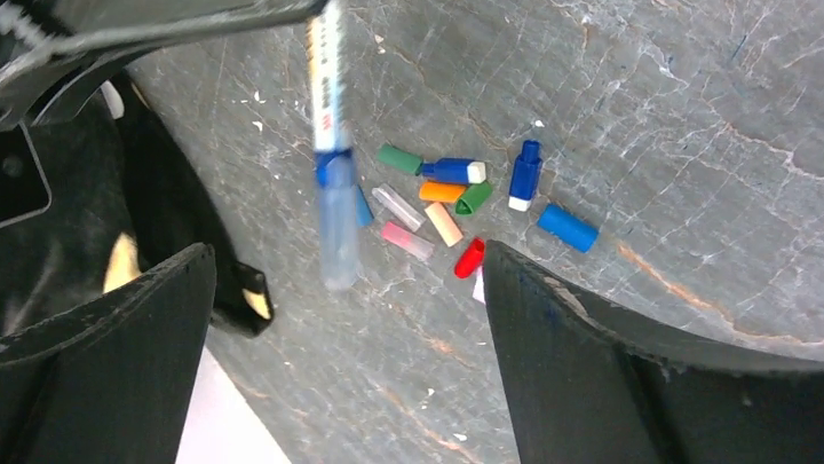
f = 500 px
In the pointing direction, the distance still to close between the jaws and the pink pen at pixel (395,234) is 0.12 m.
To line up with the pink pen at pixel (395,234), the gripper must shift right.
